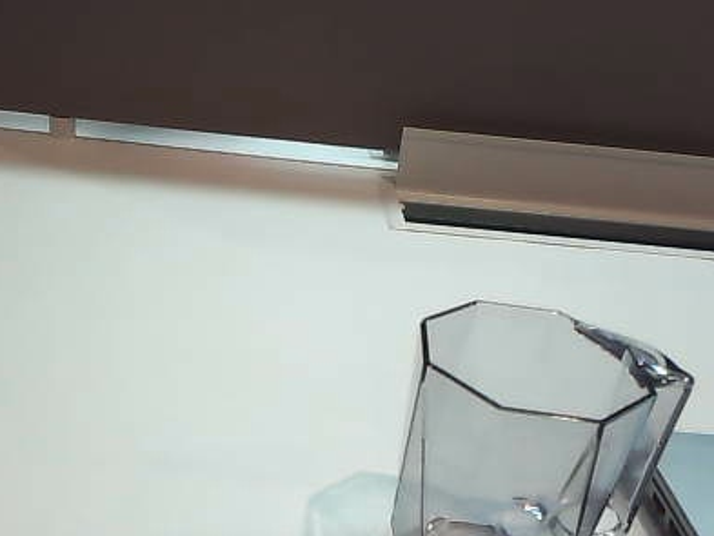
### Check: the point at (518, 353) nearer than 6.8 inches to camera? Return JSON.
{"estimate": false}

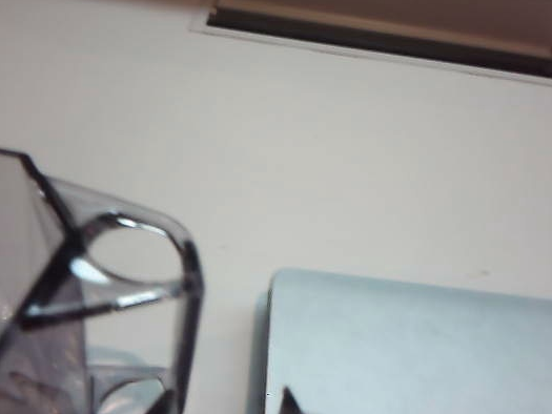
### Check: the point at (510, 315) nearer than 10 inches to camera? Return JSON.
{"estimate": true}

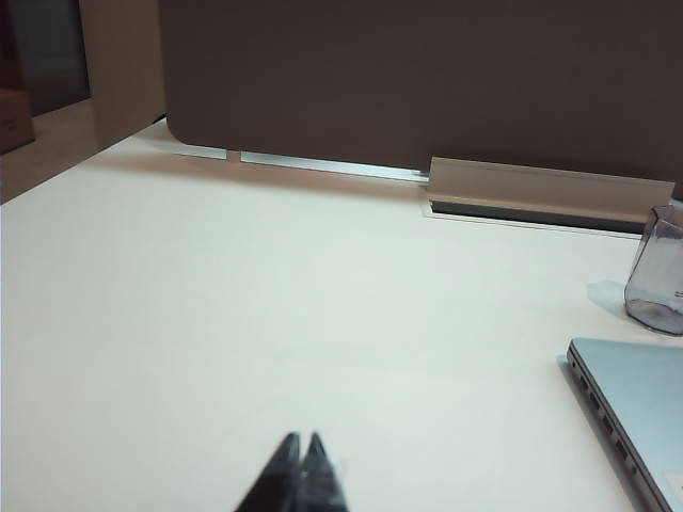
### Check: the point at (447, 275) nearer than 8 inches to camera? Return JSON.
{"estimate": false}

